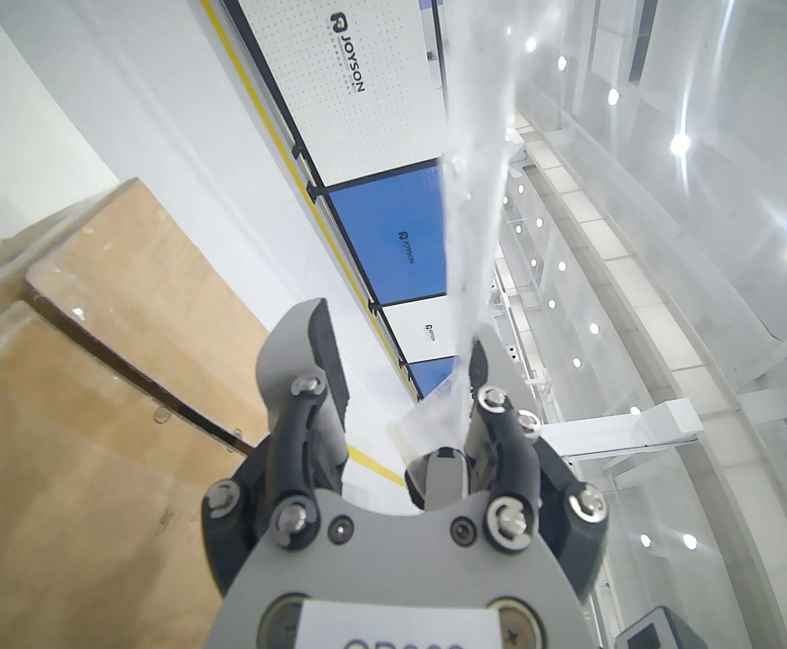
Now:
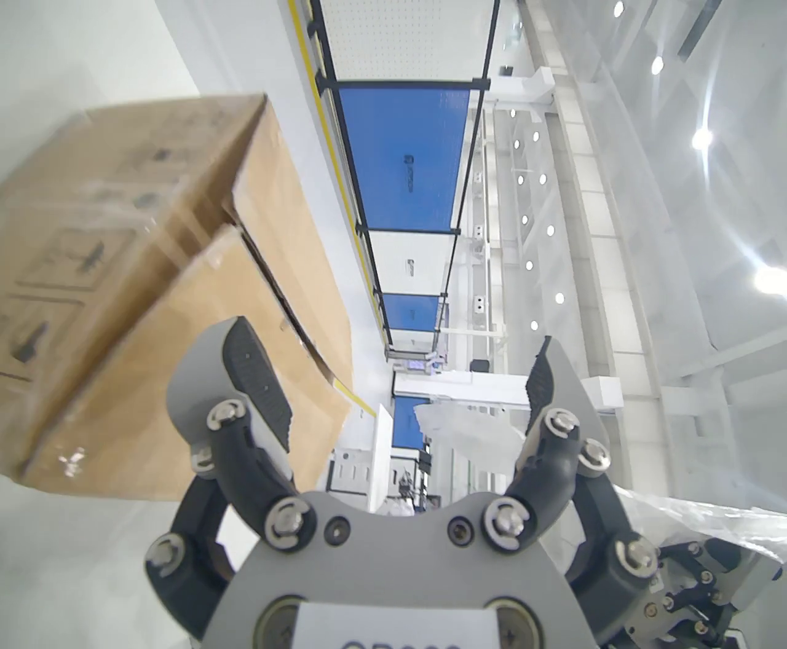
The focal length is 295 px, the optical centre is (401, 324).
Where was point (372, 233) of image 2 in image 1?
[386, 309]
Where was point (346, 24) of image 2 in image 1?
[323, 141]
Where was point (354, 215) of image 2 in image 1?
[365, 296]
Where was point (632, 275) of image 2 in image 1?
[661, 288]
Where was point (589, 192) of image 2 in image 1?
[588, 222]
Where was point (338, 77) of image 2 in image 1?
[326, 184]
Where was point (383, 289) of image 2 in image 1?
[409, 359]
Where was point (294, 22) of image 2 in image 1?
[279, 149]
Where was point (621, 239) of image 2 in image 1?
[635, 256]
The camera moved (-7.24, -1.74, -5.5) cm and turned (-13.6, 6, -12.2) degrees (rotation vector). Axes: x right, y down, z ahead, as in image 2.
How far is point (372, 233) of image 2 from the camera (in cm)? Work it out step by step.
In image 1: (386, 309)
Lens distortion: small
With the camera's turn undone = (386, 309) rotated by (13.6, -6, 12.2) degrees = (365, 230)
Parallax in x = 365 - 372 = -7 px, too small to triangulate
Depth: about 331.7 cm
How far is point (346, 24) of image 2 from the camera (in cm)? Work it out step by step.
In image 1: (323, 141)
Lens distortion: too large to triangulate
Depth: about 167.3 cm
